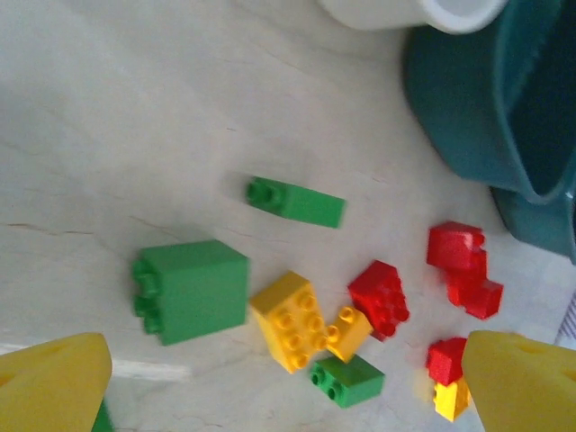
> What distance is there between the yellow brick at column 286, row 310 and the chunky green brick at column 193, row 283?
6.6cm
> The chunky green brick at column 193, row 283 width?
4.8cm
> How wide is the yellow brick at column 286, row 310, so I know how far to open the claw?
3.4cm
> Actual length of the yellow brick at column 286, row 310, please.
4.9cm
